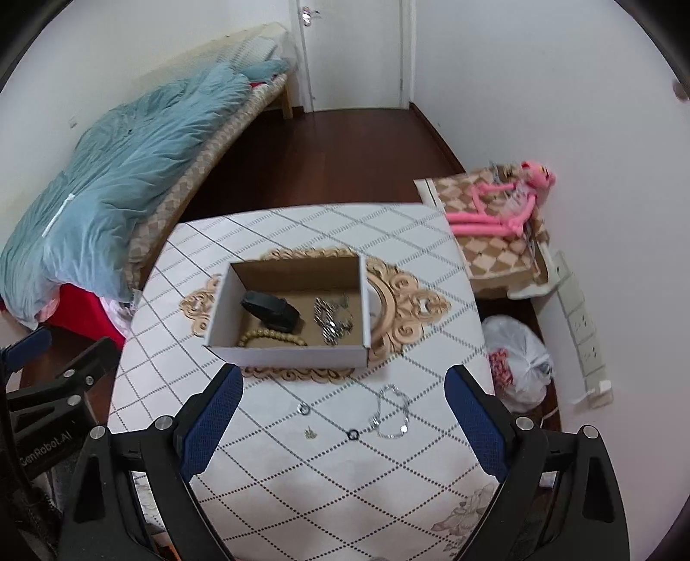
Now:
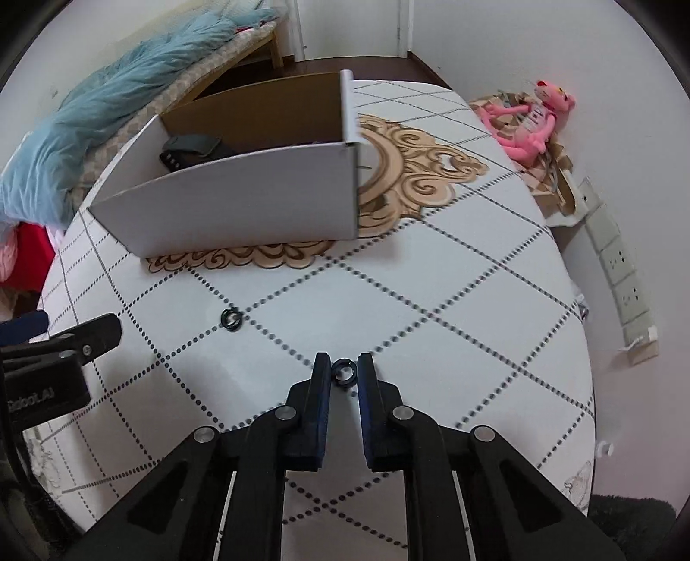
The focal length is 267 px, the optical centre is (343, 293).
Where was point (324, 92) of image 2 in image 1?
[348, 265]
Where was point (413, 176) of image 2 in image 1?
[400, 321]
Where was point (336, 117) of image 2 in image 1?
[354, 278]
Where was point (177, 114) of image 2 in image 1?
[244, 265]
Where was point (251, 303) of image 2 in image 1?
[313, 401]
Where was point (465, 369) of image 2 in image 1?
[416, 433]
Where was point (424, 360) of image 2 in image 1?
[396, 429]
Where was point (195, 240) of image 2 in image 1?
[277, 365]
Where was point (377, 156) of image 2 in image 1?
[379, 303]
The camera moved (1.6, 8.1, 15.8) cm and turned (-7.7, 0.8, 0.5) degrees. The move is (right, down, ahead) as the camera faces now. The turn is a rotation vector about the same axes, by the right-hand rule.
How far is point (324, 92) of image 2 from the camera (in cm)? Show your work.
In image 1: (348, 265)
Lens distortion: too large to triangulate
Estimated depth ≈ 16.7 cm
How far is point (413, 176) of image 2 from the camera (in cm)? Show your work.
In image 1: (400, 321)
Lens distortion: too large to triangulate
Estimated depth ≈ 18.8 cm
